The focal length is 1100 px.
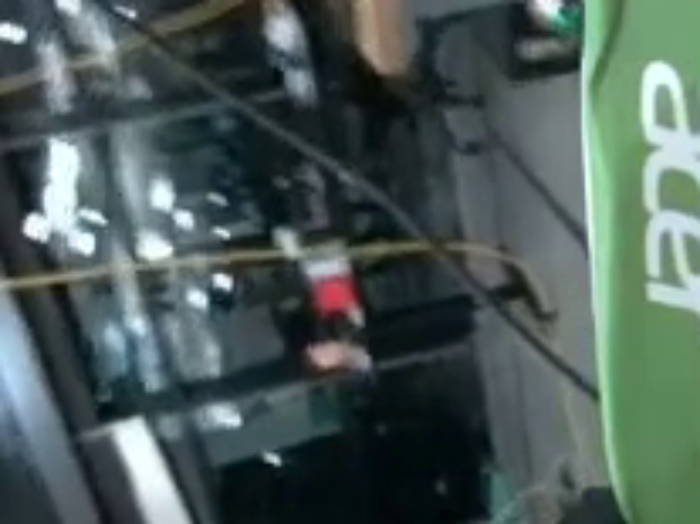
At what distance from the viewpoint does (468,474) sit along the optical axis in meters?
5.286

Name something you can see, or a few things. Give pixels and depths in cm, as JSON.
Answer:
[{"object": "packet", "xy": [681, 211], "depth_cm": 8.5}]

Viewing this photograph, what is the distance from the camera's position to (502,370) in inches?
212.08

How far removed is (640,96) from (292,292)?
15.653 feet

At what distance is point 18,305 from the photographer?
16.164 ft

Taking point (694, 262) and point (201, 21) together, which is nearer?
point (694, 262)

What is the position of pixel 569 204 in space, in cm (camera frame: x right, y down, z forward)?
(79.4, -20.8, 391.3)

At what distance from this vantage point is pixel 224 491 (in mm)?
5148

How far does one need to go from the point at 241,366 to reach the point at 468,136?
1.403 meters

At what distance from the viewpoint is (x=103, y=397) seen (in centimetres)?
499.8

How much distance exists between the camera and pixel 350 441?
5.188 metres

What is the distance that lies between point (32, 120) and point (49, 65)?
0.743ft

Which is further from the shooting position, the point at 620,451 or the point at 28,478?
the point at 28,478

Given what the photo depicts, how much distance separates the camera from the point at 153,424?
16.508 feet

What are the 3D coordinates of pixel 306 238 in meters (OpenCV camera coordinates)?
(-0.162, -0.093, 4.800)

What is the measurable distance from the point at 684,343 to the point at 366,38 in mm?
1799

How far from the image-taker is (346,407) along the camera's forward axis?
507.5 centimetres
